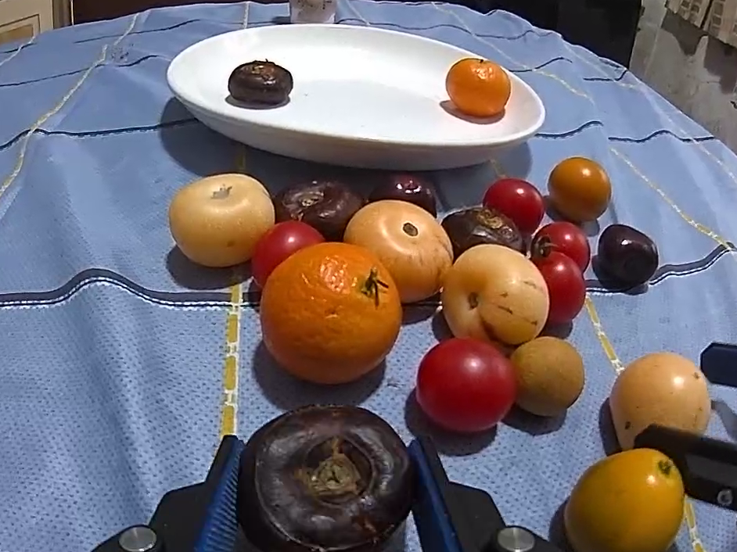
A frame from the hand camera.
A string stretched from the white plate near (368,102) to the orange fruit near (329,311) would measure 23.6 centimetres.
To grasp the orange fruit near (329,311), the gripper must open about 4.4 centimetres.
